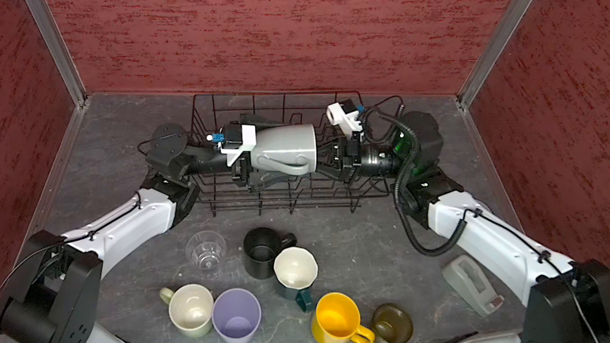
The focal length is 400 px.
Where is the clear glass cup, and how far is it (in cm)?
(206, 251), 91.5 cm
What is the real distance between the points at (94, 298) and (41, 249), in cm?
8.3
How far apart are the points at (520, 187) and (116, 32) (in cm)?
114.0
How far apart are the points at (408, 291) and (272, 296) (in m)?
0.294
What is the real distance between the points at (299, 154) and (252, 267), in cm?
35.2
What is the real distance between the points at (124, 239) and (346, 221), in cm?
59.9
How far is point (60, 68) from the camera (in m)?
1.160
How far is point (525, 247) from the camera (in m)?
0.494
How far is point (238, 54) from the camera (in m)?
1.153
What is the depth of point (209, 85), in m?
1.243
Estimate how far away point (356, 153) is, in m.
0.654
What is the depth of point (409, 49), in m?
1.145
